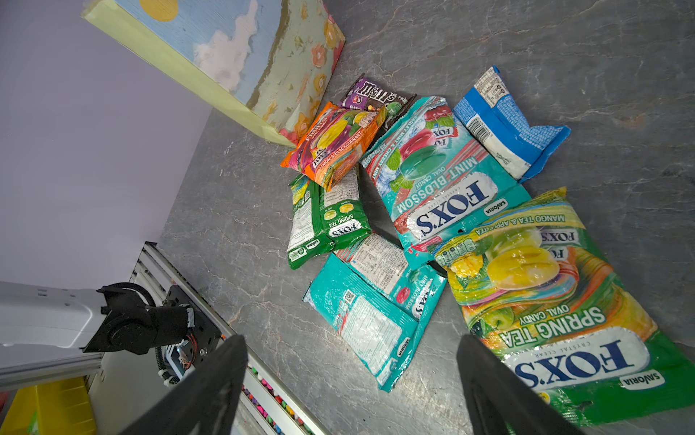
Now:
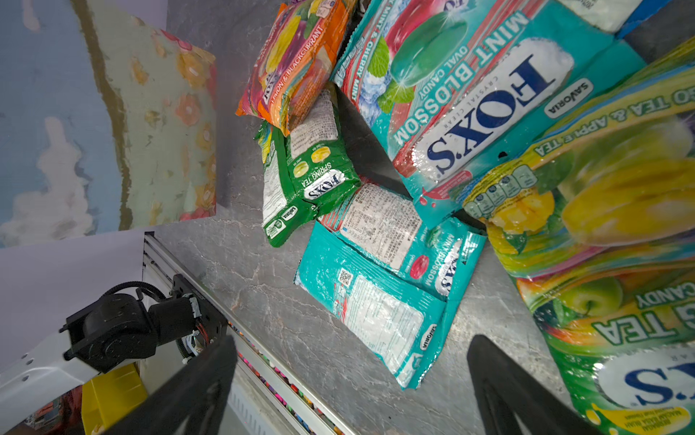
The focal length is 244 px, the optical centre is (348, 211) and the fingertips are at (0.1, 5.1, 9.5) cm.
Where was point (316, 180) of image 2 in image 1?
[340, 224]
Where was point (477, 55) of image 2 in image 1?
[450, 173]
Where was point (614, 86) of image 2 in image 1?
[516, 206]
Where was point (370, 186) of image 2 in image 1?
[375, 235]
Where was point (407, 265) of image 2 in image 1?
[395, 292]
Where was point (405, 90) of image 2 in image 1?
[407, 181]
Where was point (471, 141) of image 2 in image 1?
[443, 219]
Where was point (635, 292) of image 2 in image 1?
[519, 316]
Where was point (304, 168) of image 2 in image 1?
[333, 215]
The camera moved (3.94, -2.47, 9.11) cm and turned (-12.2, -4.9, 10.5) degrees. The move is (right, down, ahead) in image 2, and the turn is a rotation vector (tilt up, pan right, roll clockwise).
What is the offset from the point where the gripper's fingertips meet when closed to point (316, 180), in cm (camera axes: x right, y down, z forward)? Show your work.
Match in image 1: (340, 224)
Lens distortion: small
Corrected for the turn = (340, 224) rotated by (12.2, 4.9, -10.5) degrees = (359, 171)
Parallax in x = 359 - 316 = 43 px
Pixels from centre = 359 - 348 = 11 px
Depth = (focal length * move right - pixels from centre * move ahead) / parallax = (244 * 3.94 - 11 * 9.11) / 43 = (961.36 - 100.21) / 43 = 861.15 / 43 = 20.0 cm
Right of the camera ≈ -2.7 cm
Down from the camera ≈ -2.4 cm
Offset = (right, down, depth) - fingertips = (-2.7, -2.4, 20.0) - (0.1, 5.1, 9.5) = (-2.8, -7.5, 10.5) cm
Between the fingers? no
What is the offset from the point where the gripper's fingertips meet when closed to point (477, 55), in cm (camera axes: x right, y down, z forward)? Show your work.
Match in image 1: (450, 173)
Lens distortion: small, but non-square pixels can throw off triangulation
Estimated depth ≈ 15.0 cm
Right of the camera ≈ 7.9 cm
Down from the camera ≈ -9.0 cm
Offset = (right, down, depth) - fingertips = (7.9, -9.0, 15.0) - (0.1, 5.1, 9.5) = (7.8, -14.1, 5.5) cm
Between the fingers? no
